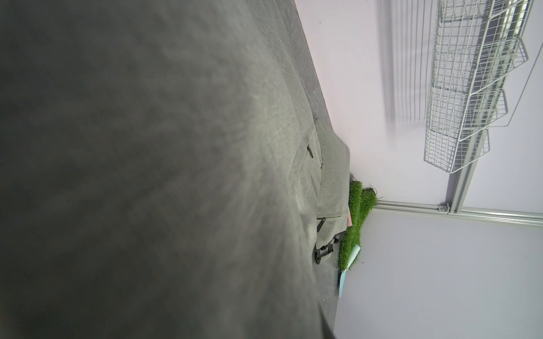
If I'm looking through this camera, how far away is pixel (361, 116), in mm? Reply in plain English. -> Relative to the camera, pixel (361, 116) sits at a depth of 637 mm.
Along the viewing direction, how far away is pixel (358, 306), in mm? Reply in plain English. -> The estimated depth of pixel (358, 306) from the camera is 754 mm.
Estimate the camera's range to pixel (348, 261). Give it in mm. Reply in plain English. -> The range from the camera to pixel (348, 261) is 738 mm.
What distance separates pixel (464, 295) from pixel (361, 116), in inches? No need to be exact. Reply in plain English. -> The Euclidean distance from pixel (464, 295) to pixel (361, 116) measures 27 in.
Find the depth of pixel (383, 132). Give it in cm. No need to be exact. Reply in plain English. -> The camera sees pixel (383, 132) at a depth of 66 cm.
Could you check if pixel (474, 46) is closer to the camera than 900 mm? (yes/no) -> Yes.
